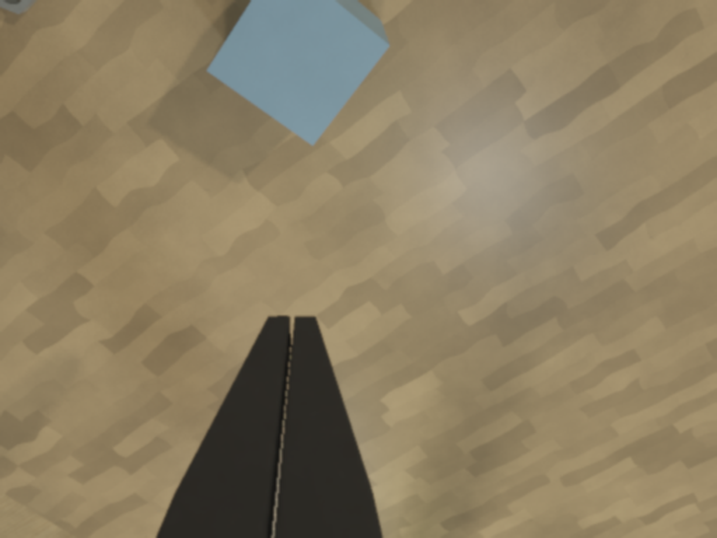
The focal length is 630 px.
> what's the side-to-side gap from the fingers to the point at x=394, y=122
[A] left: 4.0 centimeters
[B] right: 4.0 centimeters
[B] right: 4.0 centimeters
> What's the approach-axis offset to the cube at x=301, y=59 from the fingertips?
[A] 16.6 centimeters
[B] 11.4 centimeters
[B] 11.4 centimeters
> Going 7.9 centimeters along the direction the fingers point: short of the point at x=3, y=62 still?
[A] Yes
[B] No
[A] Yes
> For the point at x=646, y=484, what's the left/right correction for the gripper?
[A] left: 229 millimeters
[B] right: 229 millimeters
[B] right: 229 millimeters
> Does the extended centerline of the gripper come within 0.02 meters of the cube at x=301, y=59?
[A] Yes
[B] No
[B] No
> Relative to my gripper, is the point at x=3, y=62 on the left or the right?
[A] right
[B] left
[B] left
